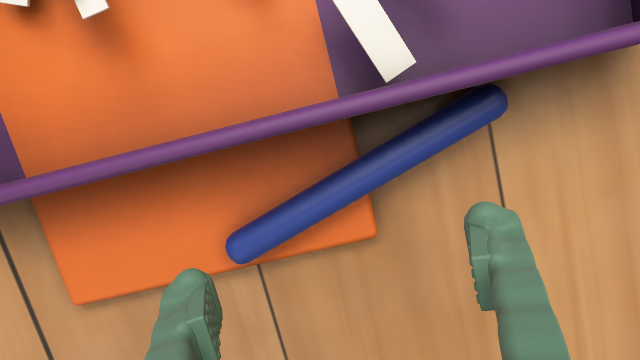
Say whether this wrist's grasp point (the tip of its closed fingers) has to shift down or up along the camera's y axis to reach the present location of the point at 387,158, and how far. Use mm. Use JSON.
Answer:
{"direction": "up", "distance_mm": 43}

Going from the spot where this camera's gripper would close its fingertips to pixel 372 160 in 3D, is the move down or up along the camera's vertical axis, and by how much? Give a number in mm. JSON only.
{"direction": "up", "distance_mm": 42}

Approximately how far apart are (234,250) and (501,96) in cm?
14.9

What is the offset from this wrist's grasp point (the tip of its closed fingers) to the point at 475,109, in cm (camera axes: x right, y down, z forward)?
(6.5, -6.6, 3.3)

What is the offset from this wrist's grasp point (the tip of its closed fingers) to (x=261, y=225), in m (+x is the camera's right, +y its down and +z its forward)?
(-0.037, -0.010, 0.049)

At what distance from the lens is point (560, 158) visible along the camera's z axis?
23.3 centimetres

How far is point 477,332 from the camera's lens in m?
0.255

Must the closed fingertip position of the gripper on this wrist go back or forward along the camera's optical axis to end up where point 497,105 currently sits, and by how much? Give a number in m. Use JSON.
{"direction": "forward", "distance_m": 0.032}

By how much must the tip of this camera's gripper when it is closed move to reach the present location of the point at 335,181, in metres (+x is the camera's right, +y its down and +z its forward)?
(0.000, -0.032, 0.044)

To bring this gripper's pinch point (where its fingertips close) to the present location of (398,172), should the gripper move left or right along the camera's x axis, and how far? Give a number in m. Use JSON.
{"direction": "right", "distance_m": 0.031}

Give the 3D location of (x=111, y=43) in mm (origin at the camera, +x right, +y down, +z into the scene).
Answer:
(-104, -68, 219)

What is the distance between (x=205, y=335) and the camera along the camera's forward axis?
0.443 ft

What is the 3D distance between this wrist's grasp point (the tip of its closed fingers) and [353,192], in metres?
0.051

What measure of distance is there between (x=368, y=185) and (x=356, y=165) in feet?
0.037

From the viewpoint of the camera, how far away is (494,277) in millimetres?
117

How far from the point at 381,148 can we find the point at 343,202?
0.106ft

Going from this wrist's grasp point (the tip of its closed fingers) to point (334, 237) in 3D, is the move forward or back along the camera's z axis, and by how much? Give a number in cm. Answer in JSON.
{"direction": "forward", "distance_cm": 6.6}

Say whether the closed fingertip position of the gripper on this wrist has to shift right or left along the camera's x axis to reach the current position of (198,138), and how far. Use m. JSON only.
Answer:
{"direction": "left", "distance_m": 0.059}

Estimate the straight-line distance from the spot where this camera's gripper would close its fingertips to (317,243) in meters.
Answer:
0.068

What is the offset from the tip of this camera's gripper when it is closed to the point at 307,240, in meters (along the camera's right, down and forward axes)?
(-0.014, 0.000, 0.067)
